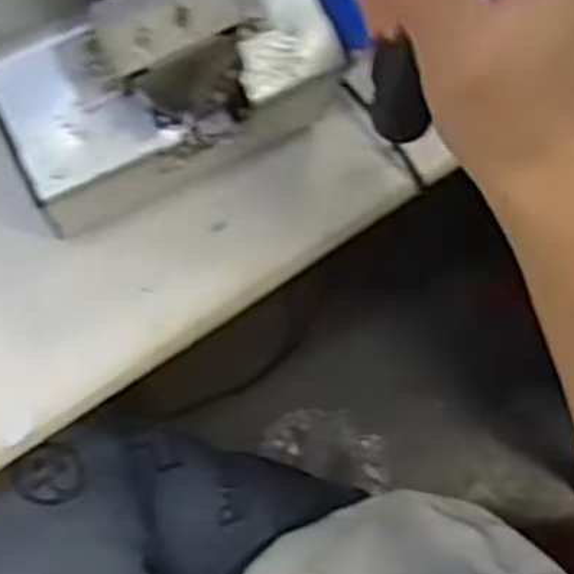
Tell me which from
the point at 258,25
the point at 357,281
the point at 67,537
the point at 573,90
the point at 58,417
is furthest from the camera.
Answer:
the point at 357,281

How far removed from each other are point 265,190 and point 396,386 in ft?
2.573

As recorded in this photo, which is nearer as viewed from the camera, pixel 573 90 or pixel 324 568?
pixel 573 90

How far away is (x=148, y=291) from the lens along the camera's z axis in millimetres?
403

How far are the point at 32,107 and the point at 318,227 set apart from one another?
0.467 ft

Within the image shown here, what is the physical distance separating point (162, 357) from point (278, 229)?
0.077 m

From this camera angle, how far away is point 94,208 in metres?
0.392

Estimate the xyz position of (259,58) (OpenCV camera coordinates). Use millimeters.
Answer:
(-10, -81, 337)

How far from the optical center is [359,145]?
41.6 cm

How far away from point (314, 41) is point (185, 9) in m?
0.054

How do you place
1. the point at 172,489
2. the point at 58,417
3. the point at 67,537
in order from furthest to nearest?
the point at 172,489, the point at 67,537, the point at 58,417

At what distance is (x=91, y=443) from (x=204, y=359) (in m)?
0.588

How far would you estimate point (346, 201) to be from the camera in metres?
0.419

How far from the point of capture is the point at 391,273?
1.121m

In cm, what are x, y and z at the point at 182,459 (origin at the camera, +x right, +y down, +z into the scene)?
(-6.6, 10.9, 57.3)

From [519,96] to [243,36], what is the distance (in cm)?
11.1

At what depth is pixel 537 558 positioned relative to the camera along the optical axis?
22.23 inches

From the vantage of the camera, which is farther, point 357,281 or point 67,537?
point 357,281

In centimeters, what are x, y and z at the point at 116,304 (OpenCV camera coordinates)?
(-7.5, 0.8, 40.0)

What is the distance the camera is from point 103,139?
32.8 cm

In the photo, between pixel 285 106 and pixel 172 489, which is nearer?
pixel 285 106

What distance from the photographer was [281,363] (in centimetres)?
115.0

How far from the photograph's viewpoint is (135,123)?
330mm
